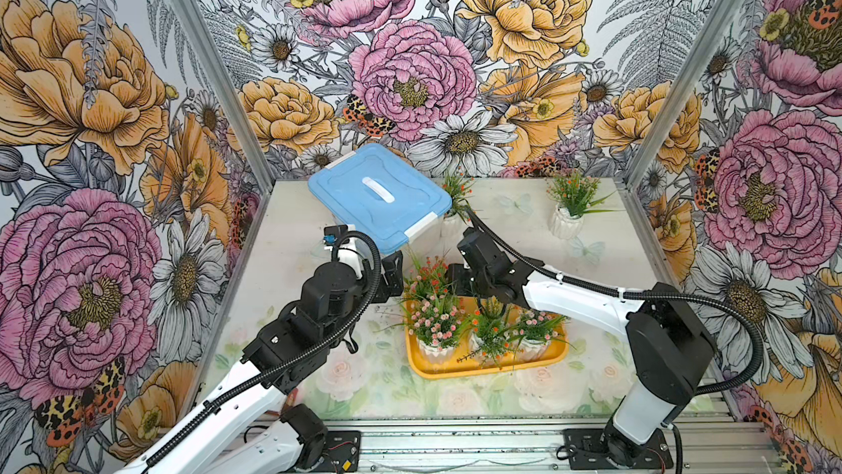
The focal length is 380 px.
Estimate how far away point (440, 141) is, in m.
1.17
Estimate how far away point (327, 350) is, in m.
0.52
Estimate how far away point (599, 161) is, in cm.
124.1
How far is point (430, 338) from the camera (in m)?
0.75
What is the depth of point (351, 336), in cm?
62.6
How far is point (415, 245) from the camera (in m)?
0.89
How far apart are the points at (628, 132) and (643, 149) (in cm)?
8.2
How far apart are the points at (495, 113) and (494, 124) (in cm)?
3.4
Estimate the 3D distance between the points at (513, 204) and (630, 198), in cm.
40.8
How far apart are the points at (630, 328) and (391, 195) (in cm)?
62.9
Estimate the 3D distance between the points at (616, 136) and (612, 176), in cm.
16.2
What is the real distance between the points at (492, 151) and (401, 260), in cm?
63.0
